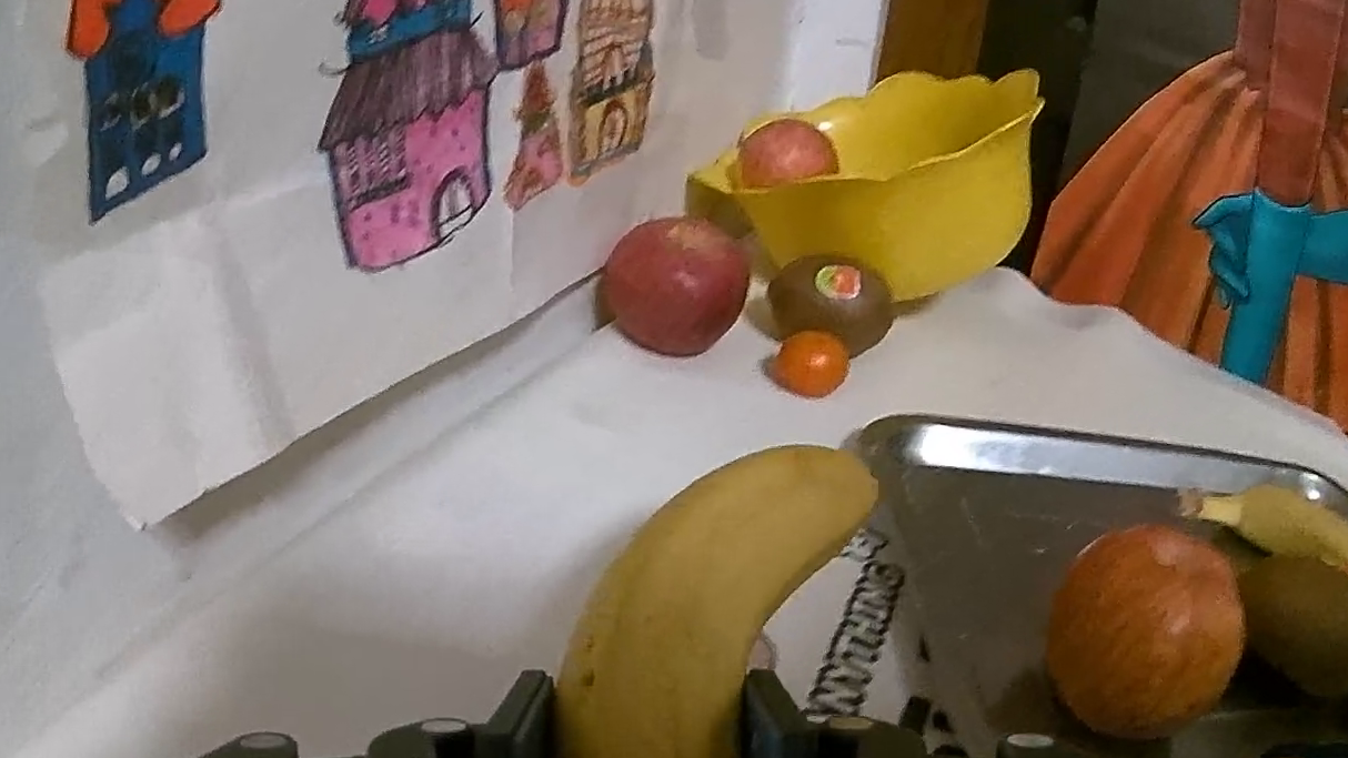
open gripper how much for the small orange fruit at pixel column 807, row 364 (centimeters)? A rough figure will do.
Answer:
3 cm
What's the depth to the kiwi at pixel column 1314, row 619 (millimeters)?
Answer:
217 mm
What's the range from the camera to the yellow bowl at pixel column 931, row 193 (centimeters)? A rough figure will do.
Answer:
38 cm
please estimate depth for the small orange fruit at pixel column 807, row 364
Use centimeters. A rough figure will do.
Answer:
37 cm
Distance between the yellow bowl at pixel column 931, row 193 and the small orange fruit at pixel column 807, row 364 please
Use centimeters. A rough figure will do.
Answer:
12 cm
